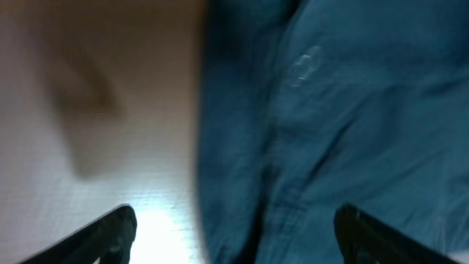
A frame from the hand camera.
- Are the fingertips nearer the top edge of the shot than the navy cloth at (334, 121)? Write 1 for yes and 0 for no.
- 0
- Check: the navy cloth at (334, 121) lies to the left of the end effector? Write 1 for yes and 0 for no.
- 0
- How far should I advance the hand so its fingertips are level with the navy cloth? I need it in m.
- 0.109 m
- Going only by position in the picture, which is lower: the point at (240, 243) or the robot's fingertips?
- the point at (240, 243)
